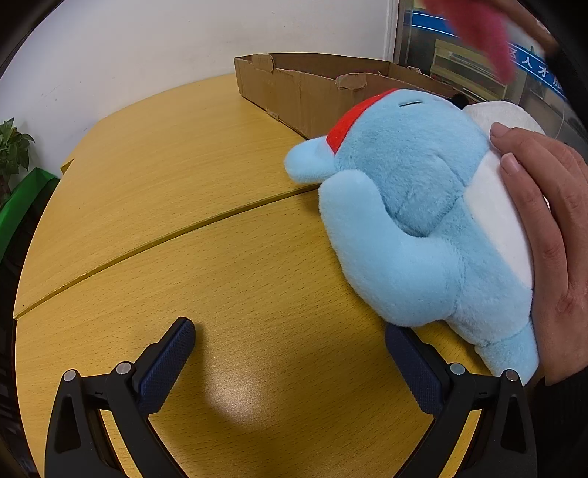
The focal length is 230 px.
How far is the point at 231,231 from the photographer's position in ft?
0.52

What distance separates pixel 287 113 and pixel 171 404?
0.951ft

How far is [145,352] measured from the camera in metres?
0.07

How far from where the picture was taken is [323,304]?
126 mm

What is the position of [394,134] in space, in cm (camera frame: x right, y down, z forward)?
(4.3, -4.5, 8.3)

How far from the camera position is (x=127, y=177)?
0.21m

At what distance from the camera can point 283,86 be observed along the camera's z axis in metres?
0.22

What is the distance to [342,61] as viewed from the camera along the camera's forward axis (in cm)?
30.6

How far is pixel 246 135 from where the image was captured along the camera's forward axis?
0.842ft

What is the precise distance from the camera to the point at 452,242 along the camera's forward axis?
0.240ft

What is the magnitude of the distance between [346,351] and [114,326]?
14.8cm

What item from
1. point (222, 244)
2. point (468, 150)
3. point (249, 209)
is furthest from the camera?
point (249, 209)

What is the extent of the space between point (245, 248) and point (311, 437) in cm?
12.2

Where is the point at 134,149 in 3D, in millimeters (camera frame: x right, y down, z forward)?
(-239, -140, 263)

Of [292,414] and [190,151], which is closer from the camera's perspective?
[292,414]

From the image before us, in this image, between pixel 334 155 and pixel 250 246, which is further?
pixel 250 246

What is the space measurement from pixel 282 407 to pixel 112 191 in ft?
0.88

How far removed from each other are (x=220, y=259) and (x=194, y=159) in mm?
144

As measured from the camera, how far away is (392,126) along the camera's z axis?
3.31 inches

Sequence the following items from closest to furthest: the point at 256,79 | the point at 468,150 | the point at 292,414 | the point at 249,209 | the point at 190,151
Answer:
the point at 468,150 → the point at 292,414 → the point at 249,209 → the point at 190,151 → the point at 256,79

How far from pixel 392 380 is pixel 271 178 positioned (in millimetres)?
179

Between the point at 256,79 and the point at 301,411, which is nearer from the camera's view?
the point at 301,411

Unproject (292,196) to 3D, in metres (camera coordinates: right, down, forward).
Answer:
(-0.001, -0.034, 0.183)
